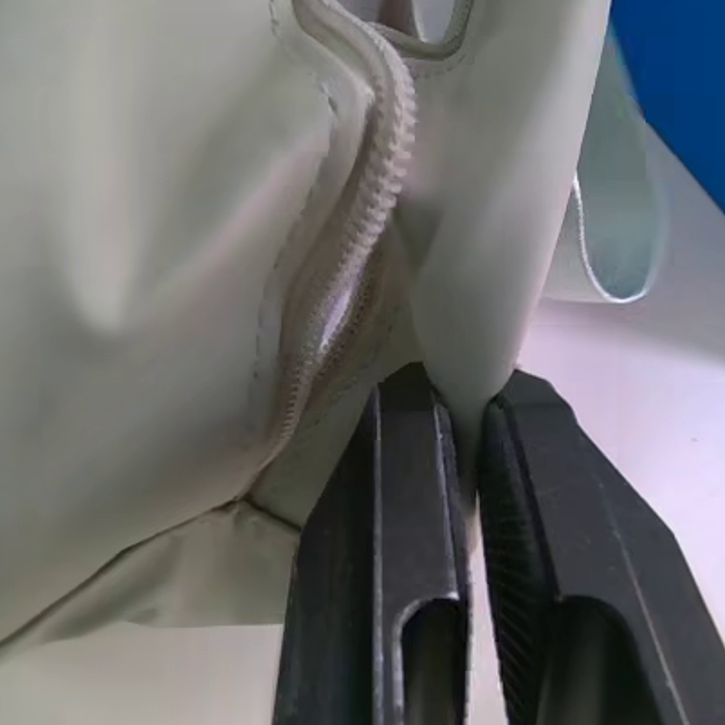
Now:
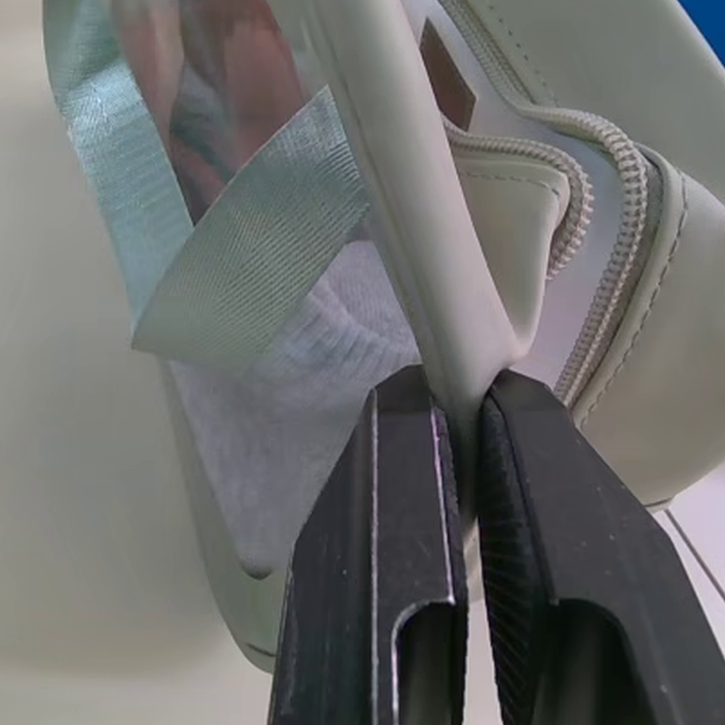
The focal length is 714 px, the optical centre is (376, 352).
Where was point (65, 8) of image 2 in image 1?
out of view
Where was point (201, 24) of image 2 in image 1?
out of view
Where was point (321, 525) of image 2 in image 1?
on the gripper
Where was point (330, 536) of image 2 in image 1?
on the gripper
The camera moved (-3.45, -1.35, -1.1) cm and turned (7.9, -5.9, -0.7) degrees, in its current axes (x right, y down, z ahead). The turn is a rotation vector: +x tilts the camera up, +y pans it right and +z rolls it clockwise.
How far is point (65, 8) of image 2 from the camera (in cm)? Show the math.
Match in image 1: out of view, so can't triangulate
Depth by eye ≈ 19.9 cm
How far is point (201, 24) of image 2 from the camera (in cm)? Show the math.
Match in image 1: out of view, so can't triangulate
Depth by eye ≈ 16.4 cm
